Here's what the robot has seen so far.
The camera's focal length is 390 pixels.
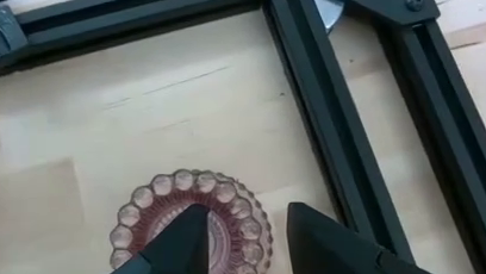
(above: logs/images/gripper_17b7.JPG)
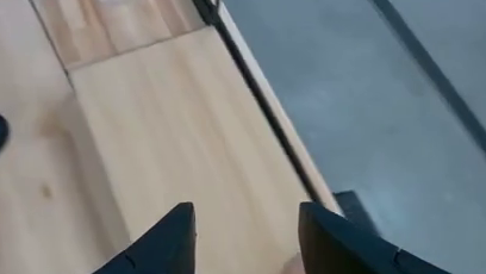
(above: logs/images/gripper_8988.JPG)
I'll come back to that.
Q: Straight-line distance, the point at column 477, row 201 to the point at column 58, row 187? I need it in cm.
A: 159.1 centimetres.
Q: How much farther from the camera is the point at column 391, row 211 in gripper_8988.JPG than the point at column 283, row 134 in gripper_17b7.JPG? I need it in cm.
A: 122.7 centimetres.
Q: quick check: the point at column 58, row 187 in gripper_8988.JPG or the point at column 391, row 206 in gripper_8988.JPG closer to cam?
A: The point at column 58, row 187 in gripper_8988.JPG.
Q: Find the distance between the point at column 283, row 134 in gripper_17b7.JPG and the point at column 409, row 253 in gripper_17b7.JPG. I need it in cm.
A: 9.5 centimetres.
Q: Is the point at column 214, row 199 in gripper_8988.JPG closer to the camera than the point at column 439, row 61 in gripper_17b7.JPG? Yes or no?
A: No.
